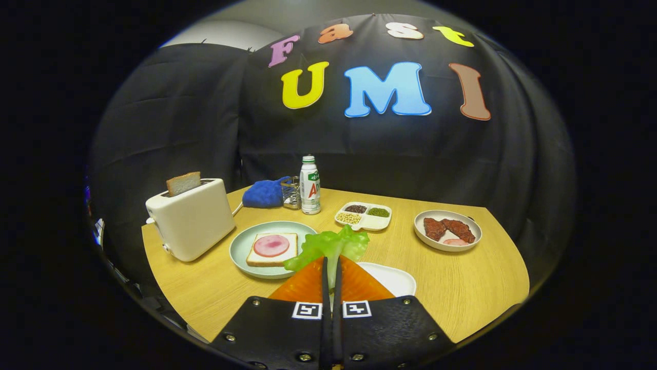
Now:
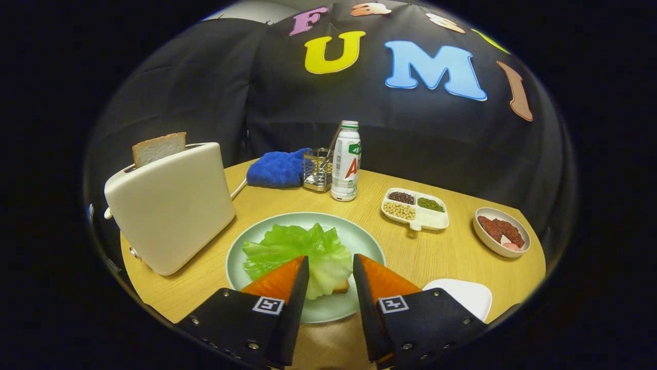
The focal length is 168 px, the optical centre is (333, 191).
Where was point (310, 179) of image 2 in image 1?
[287, 200]
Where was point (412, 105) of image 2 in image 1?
[366, 131]
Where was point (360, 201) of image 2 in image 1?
[323, 213]
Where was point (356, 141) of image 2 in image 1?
[313, 171]
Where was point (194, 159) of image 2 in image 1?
[208, 190]
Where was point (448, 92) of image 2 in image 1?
[395, 114]
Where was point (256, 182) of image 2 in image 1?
[249, 204]
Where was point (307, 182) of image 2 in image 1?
[285, 203]
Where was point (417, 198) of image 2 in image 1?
[369, 208]
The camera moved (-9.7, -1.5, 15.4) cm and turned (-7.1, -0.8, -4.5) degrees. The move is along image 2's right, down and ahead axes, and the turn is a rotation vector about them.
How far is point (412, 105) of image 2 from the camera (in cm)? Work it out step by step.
In image 1: (366, 131)
Lens distortion: too large to triangulate
Depth by eye ≈ 43.9 cm
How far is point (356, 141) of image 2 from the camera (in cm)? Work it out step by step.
In image 1: (313, 171)
Lens distortion: too large to triangulate
Depth by eye ≈ 33.8 cm
